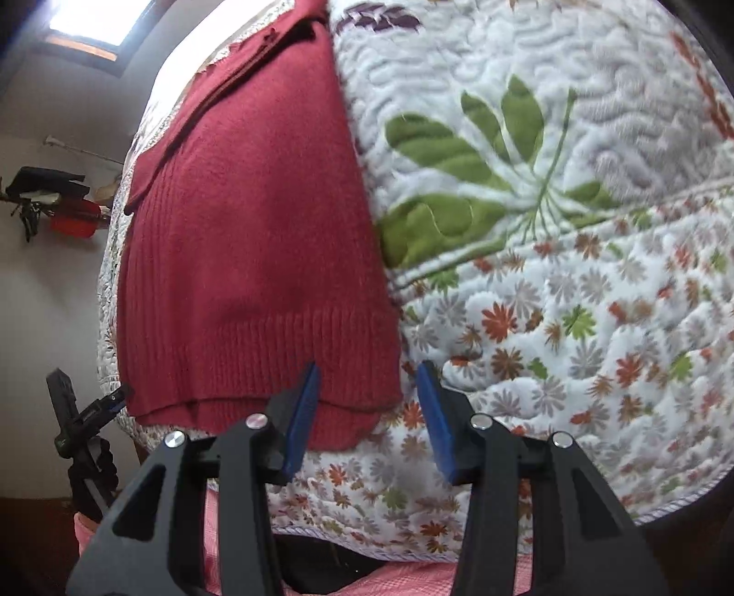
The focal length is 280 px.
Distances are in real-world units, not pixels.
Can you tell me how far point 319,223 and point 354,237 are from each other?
2.7 cm

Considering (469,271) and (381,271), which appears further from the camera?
(381,271)

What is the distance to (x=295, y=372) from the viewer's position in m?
0.16

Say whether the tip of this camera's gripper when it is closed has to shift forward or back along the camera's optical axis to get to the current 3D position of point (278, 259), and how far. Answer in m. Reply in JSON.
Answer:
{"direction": "forward", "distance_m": 0.038}

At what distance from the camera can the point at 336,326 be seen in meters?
0.14

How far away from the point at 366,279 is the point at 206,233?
165 mm

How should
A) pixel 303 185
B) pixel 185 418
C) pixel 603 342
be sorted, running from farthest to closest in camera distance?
pixel 185 418
pixel 303 185
pixel 603 342

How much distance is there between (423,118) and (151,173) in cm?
48.5

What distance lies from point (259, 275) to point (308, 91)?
0.454ft

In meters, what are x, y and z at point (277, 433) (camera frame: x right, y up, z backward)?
(-0.027, -0.039, -0.074)

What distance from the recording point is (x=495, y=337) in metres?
0.11

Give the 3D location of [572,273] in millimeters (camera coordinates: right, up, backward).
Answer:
(84, 12, -94)

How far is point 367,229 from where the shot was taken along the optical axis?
0.440 ft

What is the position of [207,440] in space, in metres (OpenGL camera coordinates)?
(-0.050, -0.043, -0.069)

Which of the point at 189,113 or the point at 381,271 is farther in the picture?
the point at 189,113

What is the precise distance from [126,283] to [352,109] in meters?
0.43

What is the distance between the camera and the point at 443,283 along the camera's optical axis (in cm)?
12.1

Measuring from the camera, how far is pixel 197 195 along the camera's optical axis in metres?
0.22

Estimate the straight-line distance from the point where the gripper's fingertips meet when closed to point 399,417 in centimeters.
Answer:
2.5

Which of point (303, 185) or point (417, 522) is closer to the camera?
point (417, 522)

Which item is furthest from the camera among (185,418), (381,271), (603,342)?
(185,418)

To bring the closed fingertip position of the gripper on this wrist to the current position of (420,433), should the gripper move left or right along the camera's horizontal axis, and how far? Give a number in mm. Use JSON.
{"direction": "right", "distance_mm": 23}

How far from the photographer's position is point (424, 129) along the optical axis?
0.400ft

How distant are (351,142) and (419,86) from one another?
54 mm

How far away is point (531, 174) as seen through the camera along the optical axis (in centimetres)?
10.6

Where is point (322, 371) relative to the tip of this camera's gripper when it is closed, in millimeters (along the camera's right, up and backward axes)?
(-26, -1, -18)

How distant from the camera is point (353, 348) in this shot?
0.457 feet
